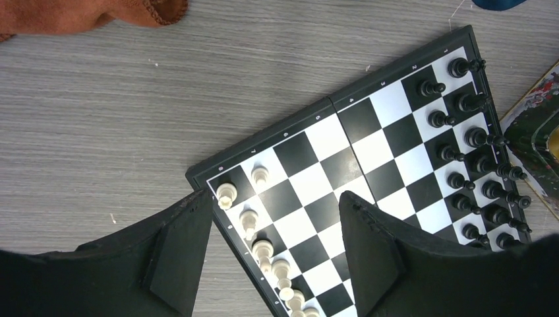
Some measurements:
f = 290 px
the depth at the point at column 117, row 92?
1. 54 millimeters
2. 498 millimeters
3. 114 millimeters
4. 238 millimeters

4

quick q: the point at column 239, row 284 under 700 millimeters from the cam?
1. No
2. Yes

2

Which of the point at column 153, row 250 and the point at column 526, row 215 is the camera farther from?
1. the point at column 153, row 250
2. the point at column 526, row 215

2

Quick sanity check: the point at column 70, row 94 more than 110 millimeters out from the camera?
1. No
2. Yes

2

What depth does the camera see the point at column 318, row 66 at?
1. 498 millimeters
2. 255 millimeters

2

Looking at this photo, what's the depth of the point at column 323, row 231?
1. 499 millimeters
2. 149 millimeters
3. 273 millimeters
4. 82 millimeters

3

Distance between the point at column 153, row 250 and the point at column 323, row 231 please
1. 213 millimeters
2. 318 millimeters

1

